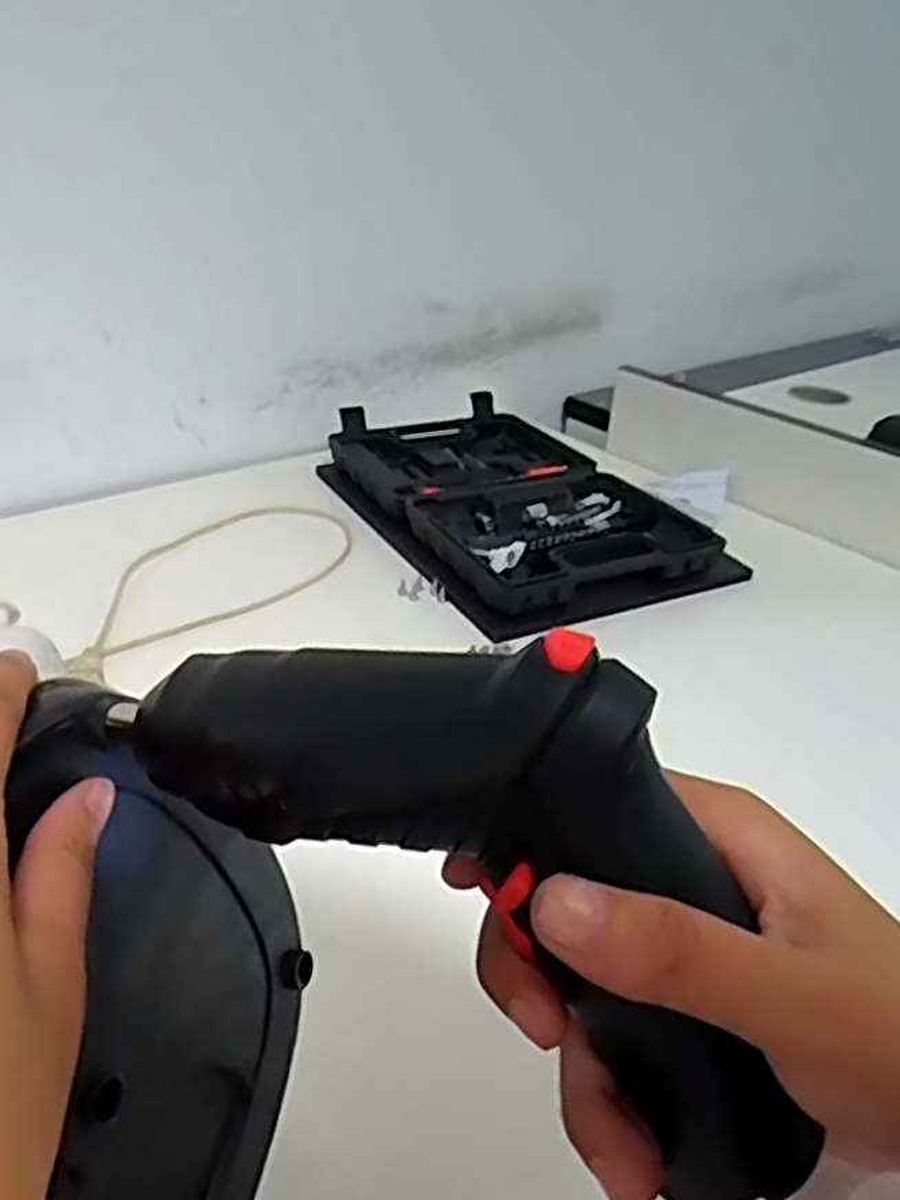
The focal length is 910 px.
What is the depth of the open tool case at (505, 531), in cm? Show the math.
Edges: (340, 410), (659, 603)
Real size: about 33.2 cm
Size in the image = sqrt((659 - 340)^2 + (603 - 410)^2) = 373 px
Distance = focal length * real size / size in the image = 910 * 33.2 / 373 = 81.0 cm
